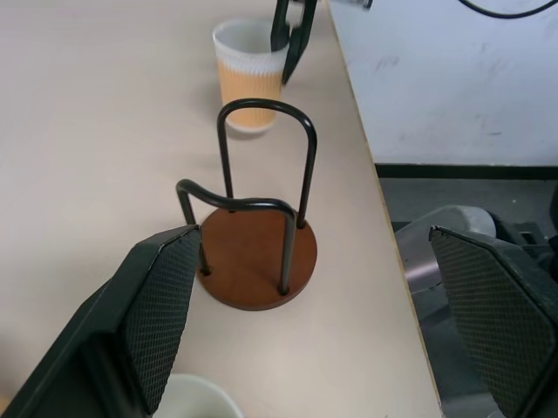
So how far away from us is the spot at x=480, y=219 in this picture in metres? around 0.418 m
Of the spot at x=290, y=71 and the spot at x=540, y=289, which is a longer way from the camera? the spot at x=290, y=71
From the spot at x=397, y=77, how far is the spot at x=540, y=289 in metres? around 0.937 m
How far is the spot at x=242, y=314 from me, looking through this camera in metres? around 0.267 m
